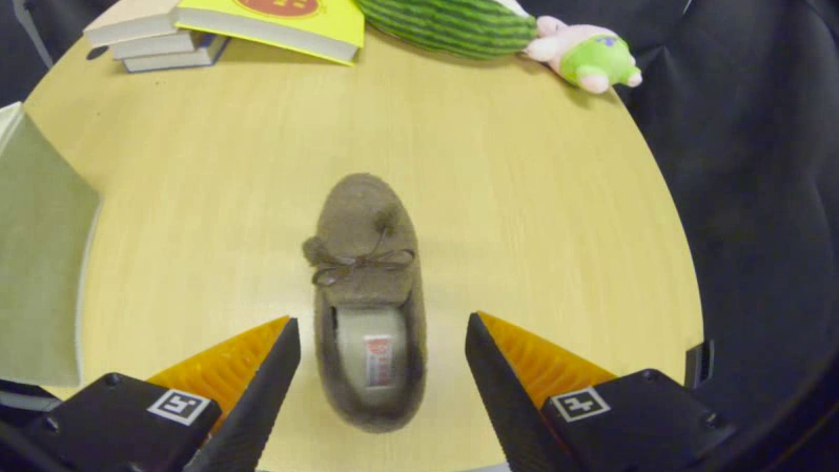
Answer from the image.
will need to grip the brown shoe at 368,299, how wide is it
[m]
about 0.074 m
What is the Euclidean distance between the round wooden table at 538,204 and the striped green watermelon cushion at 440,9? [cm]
about 32.2 cm
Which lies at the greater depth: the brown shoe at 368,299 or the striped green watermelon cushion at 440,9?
the striped green watermelon cushion
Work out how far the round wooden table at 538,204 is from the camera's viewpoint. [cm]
about 36.1 cm
